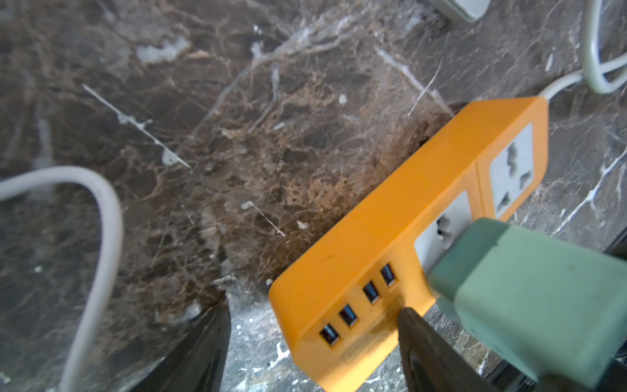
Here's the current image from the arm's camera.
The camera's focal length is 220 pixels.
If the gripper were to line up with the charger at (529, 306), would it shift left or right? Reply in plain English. To center on the charger at (529, 306), the arm must translate right.
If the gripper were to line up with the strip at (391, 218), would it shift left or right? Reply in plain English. To center on the strip at (391, 218), the arm must translate right.
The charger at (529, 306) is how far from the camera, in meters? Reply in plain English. Judging by eye, the charger at (529, 306) is 0.067 meters from the camera.
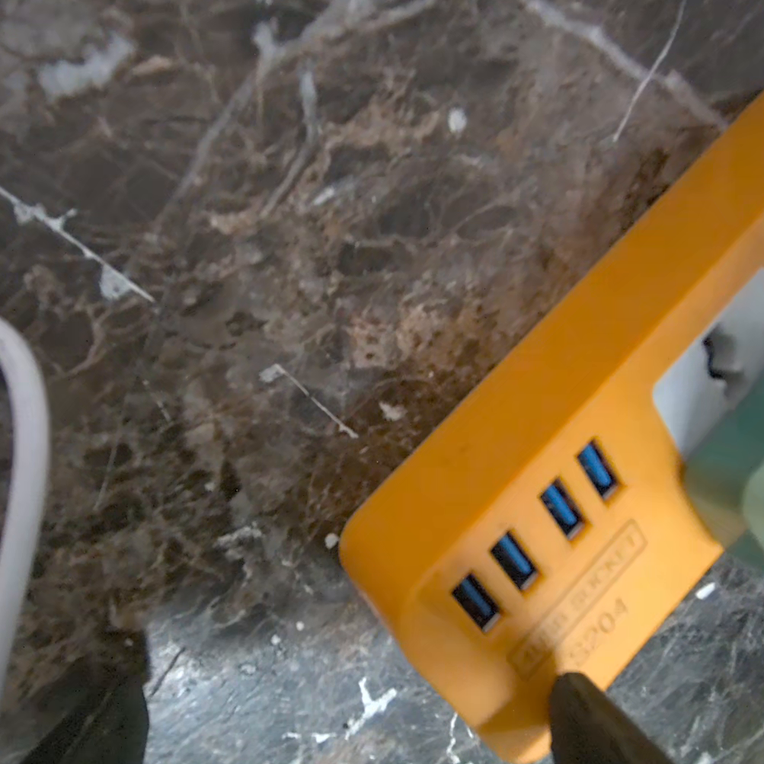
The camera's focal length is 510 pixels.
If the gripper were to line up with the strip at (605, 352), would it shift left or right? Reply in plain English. To center on the strip at (605, 352), the arm must translate right.
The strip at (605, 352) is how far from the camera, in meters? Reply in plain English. Judging by eye, the strip at (605, 352) is 0.095 meters from the camera.
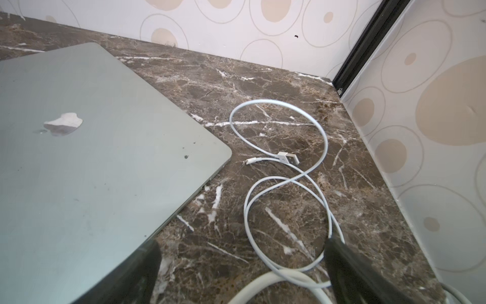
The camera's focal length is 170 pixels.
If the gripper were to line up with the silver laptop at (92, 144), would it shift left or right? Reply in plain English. To center on the silver laptop at (92, 144), the arm must translate left.
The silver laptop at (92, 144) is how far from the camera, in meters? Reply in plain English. Judging by eye, the silver laptop at (92, 144) is 0.175 meters from the camera.
